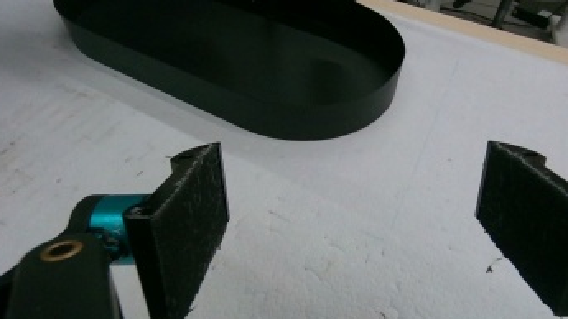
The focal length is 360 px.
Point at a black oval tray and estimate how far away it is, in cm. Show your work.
Position in the image: (282, 56)
Endpoints: (102, 63), (400, 63)
Span in the image = 400 - 102 = 298 px
True span: about 22.7 cm
Depth = focal length * true span / span in the image = 360 * 22.7 / 298 = 27.4 cm
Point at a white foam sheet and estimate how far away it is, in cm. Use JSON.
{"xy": [351, 295], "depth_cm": 17.3}
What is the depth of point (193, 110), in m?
0.249
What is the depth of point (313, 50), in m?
0.305
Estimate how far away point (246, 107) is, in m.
0.225
